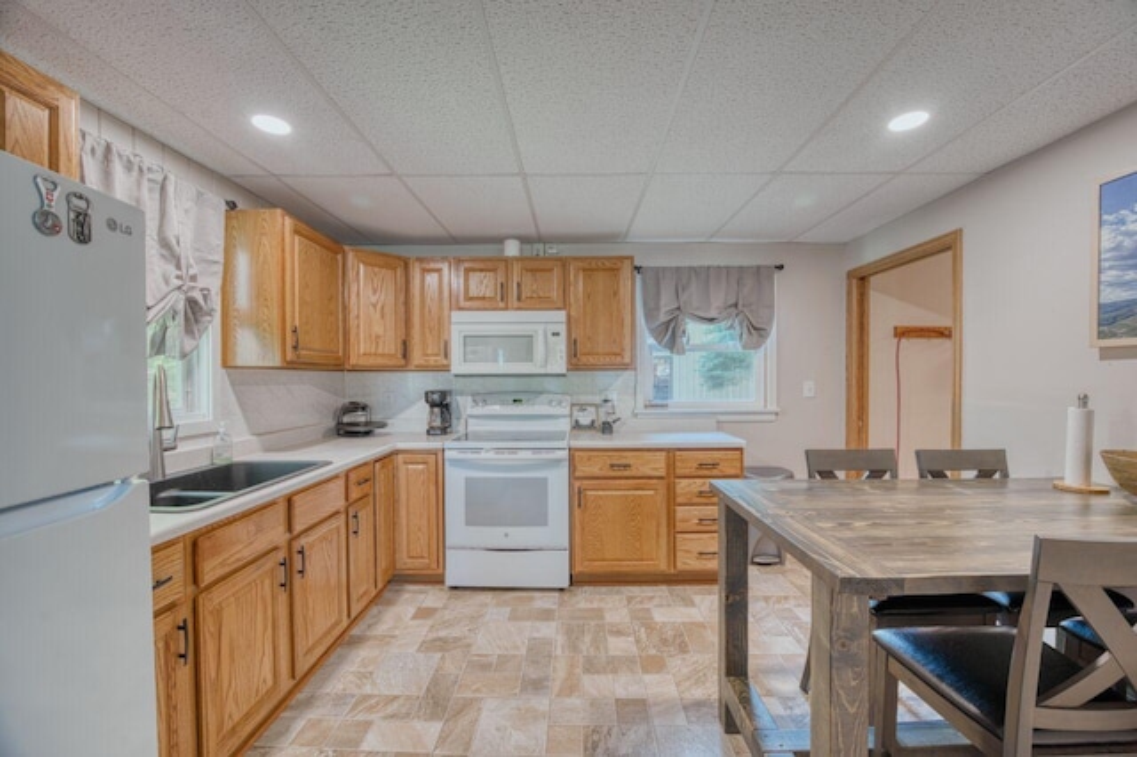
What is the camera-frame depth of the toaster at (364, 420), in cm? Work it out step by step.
Edges: (334, 424), (387, 424)
Physical span across the view ≈ 36.8 cm
Apparent span = 387 − 334 = 53 px
Focal length ≈ 470 px
Distance from the camera = focal length × physical span / apparent span = 470 × 36.8 / 53 = 326.3 cm
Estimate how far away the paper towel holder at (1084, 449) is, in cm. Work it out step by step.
Edges: (1081, 392), (1100, 494)
Physical span across the view ≈ 35.5 cm
Apparent span = √((1100 − 1081)² + (494 − 392)²) = 104 px
Distance from the camera = focal length × physical span / apparent span = 470 × 35.5 / 104 = 160.4 cm
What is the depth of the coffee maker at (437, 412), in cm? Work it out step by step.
Edges: (437, 389), (439, 435)
Physical span across the view ≈ 33.3 cm
Apparent span = √((439 − 437)² + (435 − 389)²) = 46 px
Distance from the camera = focal length × physical span / apparent span = 470 × 33.3 / 46 = 340.2 cm
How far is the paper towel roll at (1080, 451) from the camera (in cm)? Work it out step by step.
Edges: (1081, 407), (1076, 487)
Physical span across the view ≈ 27.5 cm
Apparent span = √((1081 − 1076)² + (487 − 407)²) = 80 px
Distance from the camera = focal length × physical span / apparent span = 470 × 27.5 / 80 = 161.6 cm
